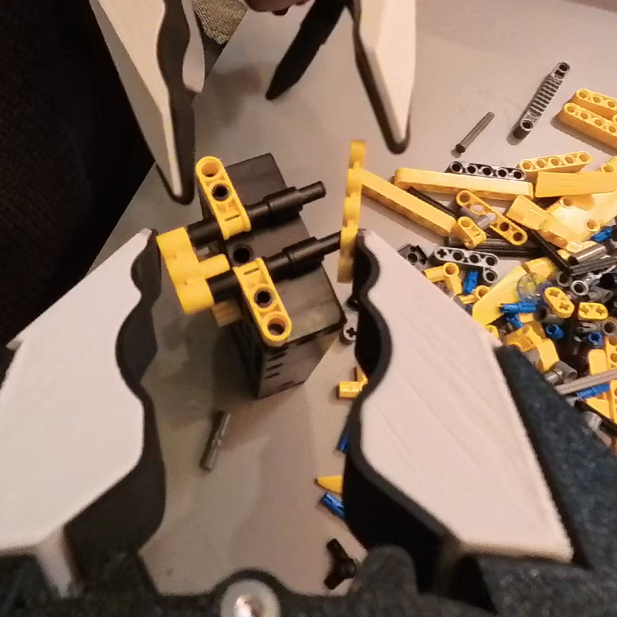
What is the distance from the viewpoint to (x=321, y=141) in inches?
10.94

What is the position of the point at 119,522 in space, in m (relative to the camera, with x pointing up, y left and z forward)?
(-0.028, 0.025, 0.068)

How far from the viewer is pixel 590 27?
323 millimetres

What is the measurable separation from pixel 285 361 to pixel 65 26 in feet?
0.596

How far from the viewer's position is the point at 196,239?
136 mm

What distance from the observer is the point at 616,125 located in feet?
0.958

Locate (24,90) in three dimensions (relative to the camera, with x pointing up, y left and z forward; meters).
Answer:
(0.092, 0.121, 0.203)

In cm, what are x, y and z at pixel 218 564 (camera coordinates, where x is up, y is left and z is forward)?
(-10.3, 3.8, 21.2)

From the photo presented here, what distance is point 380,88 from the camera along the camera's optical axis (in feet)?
0.426

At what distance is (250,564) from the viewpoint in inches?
8.42

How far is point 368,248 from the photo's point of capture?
0.125 m

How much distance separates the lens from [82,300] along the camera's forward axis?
0.101 metres

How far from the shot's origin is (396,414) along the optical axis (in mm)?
82
